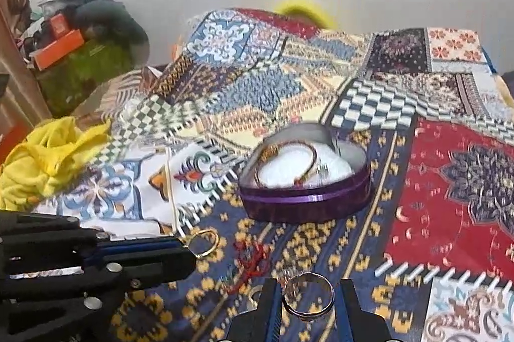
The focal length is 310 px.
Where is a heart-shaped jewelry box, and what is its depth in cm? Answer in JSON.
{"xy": [311, 199], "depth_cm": 21.8}
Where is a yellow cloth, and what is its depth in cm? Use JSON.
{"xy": [55, 152], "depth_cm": 51.5}
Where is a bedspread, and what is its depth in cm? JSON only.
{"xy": [468, 249], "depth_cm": 18.4}
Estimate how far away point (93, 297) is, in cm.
10.3
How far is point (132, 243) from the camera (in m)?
0.15
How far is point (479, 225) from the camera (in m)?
0.20
